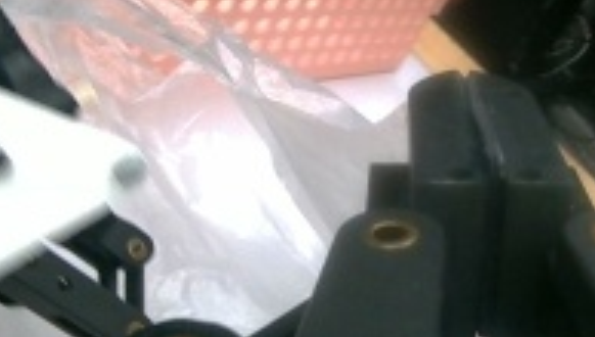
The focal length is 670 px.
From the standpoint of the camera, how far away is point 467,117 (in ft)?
0.311

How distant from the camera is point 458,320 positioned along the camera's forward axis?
82mm

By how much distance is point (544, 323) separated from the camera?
78mm

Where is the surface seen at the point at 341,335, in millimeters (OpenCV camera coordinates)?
(4, 14, 59)

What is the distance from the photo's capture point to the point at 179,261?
31.8 cm

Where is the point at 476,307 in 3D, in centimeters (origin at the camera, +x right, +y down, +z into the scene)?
(2.2, 1.7, 8.2)

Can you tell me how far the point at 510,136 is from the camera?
8.6 centimetres

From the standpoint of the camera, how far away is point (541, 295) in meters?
0.078

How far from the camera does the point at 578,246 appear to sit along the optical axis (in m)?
0.068

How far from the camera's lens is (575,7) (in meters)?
1.801

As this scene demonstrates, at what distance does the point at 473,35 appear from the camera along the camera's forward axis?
1.591 metres
